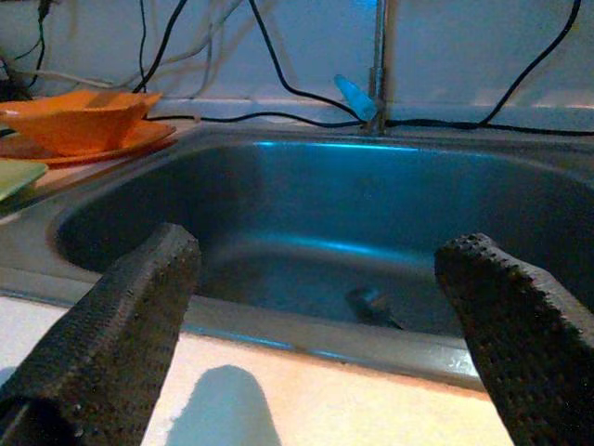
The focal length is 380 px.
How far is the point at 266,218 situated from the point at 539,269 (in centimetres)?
46.1

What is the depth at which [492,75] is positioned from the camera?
0.47m

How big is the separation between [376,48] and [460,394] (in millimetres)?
448

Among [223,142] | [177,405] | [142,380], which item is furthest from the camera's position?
[223,142]

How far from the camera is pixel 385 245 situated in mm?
496

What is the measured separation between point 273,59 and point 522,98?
0.34 m

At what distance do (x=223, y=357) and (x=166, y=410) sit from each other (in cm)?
2.9

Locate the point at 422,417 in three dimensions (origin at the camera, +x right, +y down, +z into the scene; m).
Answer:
(0.043, 0.067, 0.125)

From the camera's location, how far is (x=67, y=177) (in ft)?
1.22

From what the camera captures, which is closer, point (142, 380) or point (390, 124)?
point (142, 380)

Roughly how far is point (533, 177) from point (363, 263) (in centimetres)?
21.8

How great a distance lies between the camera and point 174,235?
89 millimetres

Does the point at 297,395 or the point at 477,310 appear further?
the point at 297,395

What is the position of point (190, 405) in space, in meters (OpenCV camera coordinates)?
(-0.038, 0.066, 0.132)

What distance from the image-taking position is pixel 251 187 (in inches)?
20.11

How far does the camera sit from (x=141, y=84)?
593 millimetres

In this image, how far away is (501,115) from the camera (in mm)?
488

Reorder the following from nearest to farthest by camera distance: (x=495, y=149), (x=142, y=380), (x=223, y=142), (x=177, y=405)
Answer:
(x=142, y=380), (x=177, y=405), (x=495, y=149), (x=223, y=142)

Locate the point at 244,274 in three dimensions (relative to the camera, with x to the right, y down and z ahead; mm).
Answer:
(-68, 73, 491)

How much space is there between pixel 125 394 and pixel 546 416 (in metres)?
0.07

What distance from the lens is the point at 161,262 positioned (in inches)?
3.08

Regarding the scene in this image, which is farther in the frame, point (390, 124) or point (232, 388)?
point (390, 124)

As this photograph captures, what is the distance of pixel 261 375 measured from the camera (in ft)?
0.47
